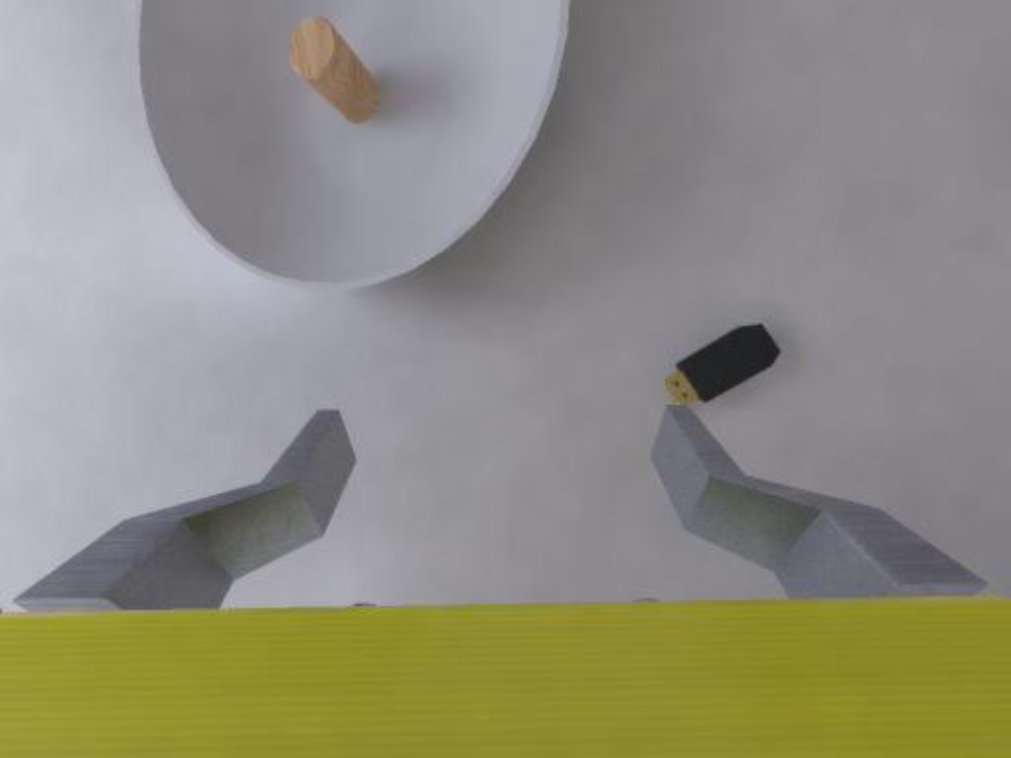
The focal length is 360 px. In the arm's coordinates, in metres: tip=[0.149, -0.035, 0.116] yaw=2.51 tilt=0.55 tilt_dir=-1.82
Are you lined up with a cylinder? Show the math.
Cylinder: pixel (334, 70)
Going straight down, the gripper lands at: (540, 391)
Gap right in the picture ≈ -0.082 m
Gap up in the picture ≈ 0.137 m
Picture right, in the arm's axes = (cos(yaw), sin(yaw)) = (cos(2.51), sin(2.51)) = (-0.807, 0.590)
Picture up, in the arm's axes = (-sin(yaw), cos(yaw)) = (-0.590, -0.807)
Move = gap right × picture right + gap up × picture up = -0.082 × (-0.807, 0.590) + 0.137 × (-0.590, -0.807) = (-0.015, -0.159) m
New position = tip + move = (0.149, -0.035) + (-0.015, -0.159) = (0.134, -0.194) m
Length of the move = √((-0.015)² + (-0.159)²) = 0.160 m
Lined up (within 0.02 m)? 0.160 ≥ 0.02, so no
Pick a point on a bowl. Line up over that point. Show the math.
Bowl: pixel (324, 166)
Going straight down, the gripper lands at: (540, 391)
Gap right in the picture ≈ -0.112 m
Gap up in the picture ≈ 0.116 m
Picture right, in the arm's axes = (cos(yaw), sin(yaw)) = (cos(2.51), sin(2.51)) = (-0.807, 0.590)
Picture up, in the arm's axes = (-sin(yaw), cos(yaw)) = (-0.590, -0.807)
Move = gap right × picture right + gap up × picture up = -0.112 × (-0.807, 0.590) + 0.116 × (-0.590, -0.807) = (0.022, -0.160) m
New position = tip + move = (0.149, -0.035) + (0.022, -0.160) = (0.171, -0.195) m
Length of the move = √(0.022² + (-0.160)²) = 0.162 m
Already lined up (within 0.02 m)? 0.162 ≥ 0.02, so no
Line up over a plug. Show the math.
Plug: pixel (723, 364)
Going straight down, the gripper lands at: (540, 391)
Gap right in the picture ≈ 0.079 m
Gap up in the picture ≈ 0.014 m
Picture right, in the arm's axes = (cos(yaw), sin(yaw)) = (cos(2.51), sin(2.51)) = (-0.807, 0.590)
Picture up, in the arm's axes = (-sin(yaw), cos(yaw)) = (-0.590, -0.807)
Move = gap right × picture right + gap up × picture up = 0.079 × (-0.807, 0.590) + 0.014 × (-0.590, -0.807) = (-0.072, 0.035) m
New position = tip + move = (0.149, -0.035) + (-0.072, 0.035) = (0.077, 0.000) m
Length of the move = √((-0.072)² + 0.035²) = 0.080 m
Already lined up (within 0.02 m)? 0.080 ≥ 0.02, so no
